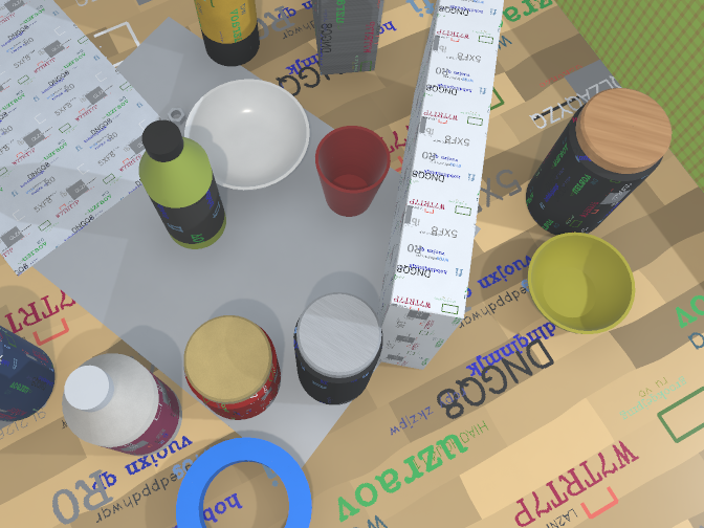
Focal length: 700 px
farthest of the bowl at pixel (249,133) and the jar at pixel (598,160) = the bowl
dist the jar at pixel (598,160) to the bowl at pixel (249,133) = 34.3 centimeters
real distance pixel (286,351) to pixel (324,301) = 14.9 centimeters
